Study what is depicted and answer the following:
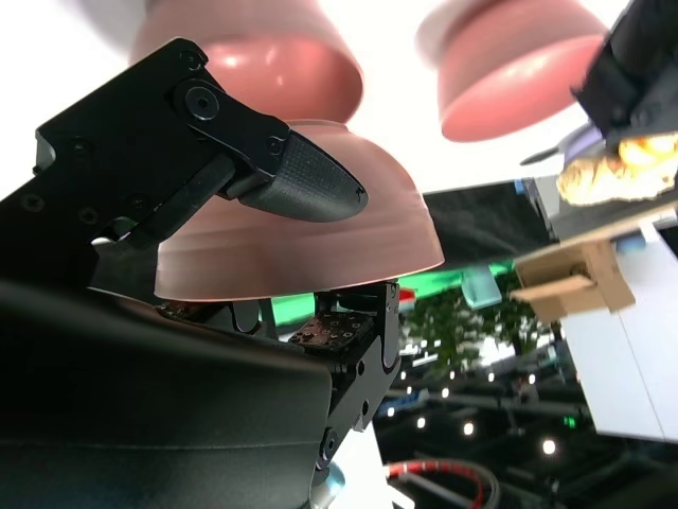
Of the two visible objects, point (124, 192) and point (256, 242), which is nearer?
point (124, 192)

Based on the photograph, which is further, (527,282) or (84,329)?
(527,282)

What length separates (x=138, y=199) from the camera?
7.0cm

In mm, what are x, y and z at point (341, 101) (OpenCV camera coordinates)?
(0, -87, 233)

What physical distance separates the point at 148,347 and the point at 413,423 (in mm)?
4802

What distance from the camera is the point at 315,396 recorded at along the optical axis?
0.275 feet

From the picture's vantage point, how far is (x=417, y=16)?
262 mm

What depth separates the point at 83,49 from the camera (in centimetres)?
21.6

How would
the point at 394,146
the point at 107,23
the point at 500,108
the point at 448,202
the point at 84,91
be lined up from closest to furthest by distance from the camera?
1. the point at 107,23
2. the point at 84,91
3. the point at 500,108
4. the point at 394,146
5. the point at 448,202

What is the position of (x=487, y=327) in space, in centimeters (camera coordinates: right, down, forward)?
(124.5, 59.5, 356.3)

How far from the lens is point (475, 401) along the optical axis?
14.269 ft

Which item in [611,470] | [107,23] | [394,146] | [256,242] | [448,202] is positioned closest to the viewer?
[256,242]

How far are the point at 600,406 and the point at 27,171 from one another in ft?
9.194

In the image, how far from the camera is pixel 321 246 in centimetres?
11.5

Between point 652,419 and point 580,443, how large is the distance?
7.553 feet

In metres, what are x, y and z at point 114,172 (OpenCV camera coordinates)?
(-0.037, -0.014, 0.068)

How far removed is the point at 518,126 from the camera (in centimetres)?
30.5

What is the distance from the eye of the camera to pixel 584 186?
0.547 m

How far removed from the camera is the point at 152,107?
73 mm

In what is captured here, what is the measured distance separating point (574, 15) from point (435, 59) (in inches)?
4.41

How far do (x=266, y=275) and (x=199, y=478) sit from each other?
56 mm

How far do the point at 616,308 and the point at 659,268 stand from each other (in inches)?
10.11

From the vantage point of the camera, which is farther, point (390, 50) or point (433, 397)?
point (433, 397)
